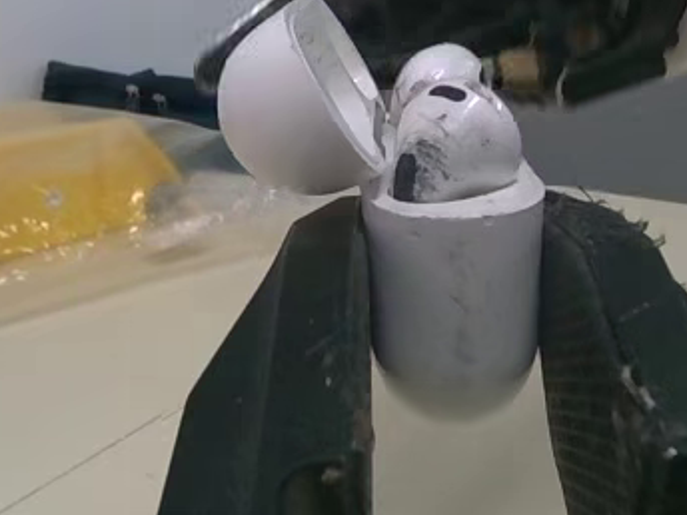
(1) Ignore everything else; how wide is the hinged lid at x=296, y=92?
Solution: I'd estimate 1.9 centimetres.
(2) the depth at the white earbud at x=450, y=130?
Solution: Maybe 8.4 centimetres.
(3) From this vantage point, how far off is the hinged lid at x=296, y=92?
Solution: Depth: 8.6 centimetres.
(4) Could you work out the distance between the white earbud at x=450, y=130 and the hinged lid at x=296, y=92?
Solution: My estimate is 1.7 centimetres.
